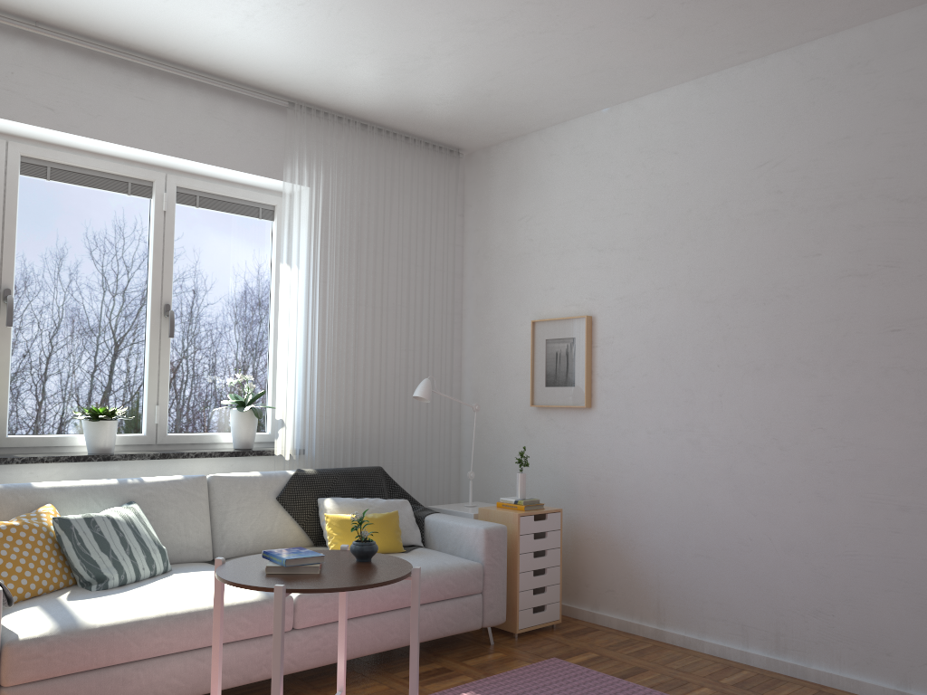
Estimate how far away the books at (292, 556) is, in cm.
253.9
